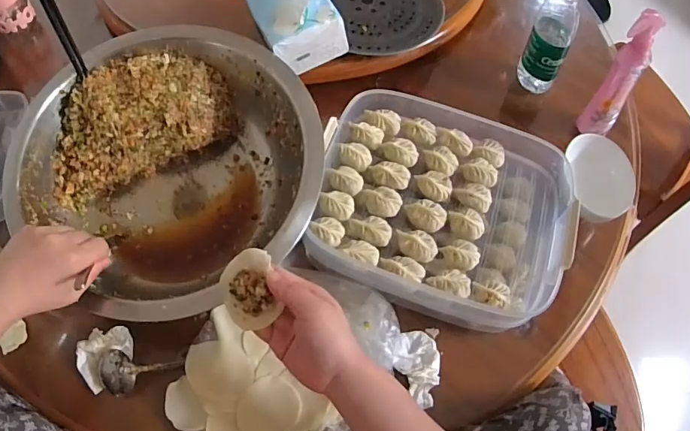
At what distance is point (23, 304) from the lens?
29.6 cm

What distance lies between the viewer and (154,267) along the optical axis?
49.3cm

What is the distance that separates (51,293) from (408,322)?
34.9 centimetres

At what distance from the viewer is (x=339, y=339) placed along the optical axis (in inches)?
13.81

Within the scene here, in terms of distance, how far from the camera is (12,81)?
718 millimetres

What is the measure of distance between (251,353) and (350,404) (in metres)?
0.149

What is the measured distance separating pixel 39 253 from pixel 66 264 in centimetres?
2.5

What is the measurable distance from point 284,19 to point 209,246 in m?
0.274

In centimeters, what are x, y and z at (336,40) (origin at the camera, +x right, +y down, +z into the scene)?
(-0.5, -20.9, 53.3)

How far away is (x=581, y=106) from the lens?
26.70 inches

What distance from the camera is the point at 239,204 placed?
534 mm

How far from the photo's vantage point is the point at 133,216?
51.2 cm

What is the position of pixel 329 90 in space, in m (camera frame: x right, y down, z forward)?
(-0.019, -0.168, 0.614)

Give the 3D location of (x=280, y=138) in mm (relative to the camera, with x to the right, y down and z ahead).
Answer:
(-75, -90, 530)

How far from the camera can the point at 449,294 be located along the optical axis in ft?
1.449

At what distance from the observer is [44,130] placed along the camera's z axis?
1.509ft
